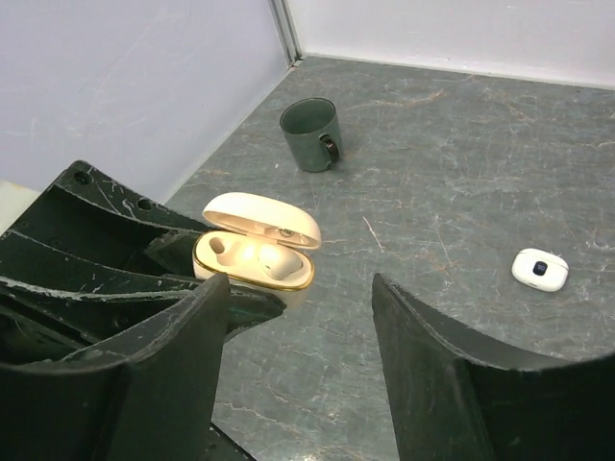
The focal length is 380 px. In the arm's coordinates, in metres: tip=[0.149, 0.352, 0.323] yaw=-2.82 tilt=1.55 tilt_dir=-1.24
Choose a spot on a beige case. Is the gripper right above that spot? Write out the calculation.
Beige case: at (255, 220)
Going straight down, the gripper lands at: (386, 434)
Offset right in the image: about -0.015 m
Offset up in the image: about 0.025 m
Image right, in the arm's axes = (cos(yaw), sin(yaw)) = (cos(-2.82), sin(-2.82)) = (-0.949, -0.316)
Image up, in the arm's axes = (-sin(yaw), cos(yaw)) = (0.316, -0.949)
Move = offset right * image right + offset up * image up = -0.015 * (-0.949, -0.316) + 0.025 * (0.316, -0.949) = (0.022, -0.019) m
Goal = tip + move = (0.149, 0.352) + (0.022, -0.019) = (0.171, 0.333) m
Length of the move = sqrt(0.022^2 + (-0.019)^2) = 0.029 m
Lined up (within 0.02 m)? 0.029 >= 0.02, so no
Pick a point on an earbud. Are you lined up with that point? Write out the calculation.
Earbud: at (281, 261)
Going straight down, the gripper lands at: (386, 434)
Offset right in the image: about -0.008 m
Offset up in the image: about 0.012 m
Image right, in the arm's axes = (cos(yaw), sin(yaw)) = (cos(-2.82), sin(-2.82)) = (-0.949, -0.316)
Image up, in the arm's axes = (-sin(yaw), cos(yaw)) = (0.316, -0.949)
Move = offset right * image right + offset up * image up = -0.008 * (-0.949, -0.316) + 0.012 * (0.316, -0.949) = (0.011, -0.009) m
Goal = tip + move = (0.149, 0.352) + (0.011, -0.009) = (0.160, 0.343) m
Length of the move = sqrt(0.011^2 + (-0.009)^2) = 0.014 m
Lined up (within 0.02 m)? 0.014 < 0.02, so yes
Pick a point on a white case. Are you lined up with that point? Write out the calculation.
White case: at (550, 282)
Going straight down, the gripper lands at: (386, 434)
Offset right in the image: about 0.200 m
Offset up in the image: about 0.133 m
Image right, in the arm's axes = (cos(yaw), sin(yaw)) = (cos(-2.82), sin(-2.82)) = (-0.949, -0.316)
Image up, in the arm's axes = (-sin(yaw), cos(yaw)) = (0.316, -0.949)
Move = offset right * image right + offset up * image up = 0.200 * (-0.949, -0.316) + 0.133 * (0.316, -0.949) = (-0.148, -0.189) m
Goal = tip + move = (0.149, 0.352) + (-0.148, -0.189) = (0.001, 0.163) m
Length of the move = sqrt((-0.148)^2 + (-0.189)^2) = 0.240 m
Lined up (within 0.02 m)? 0.240 >= 0.02, so no
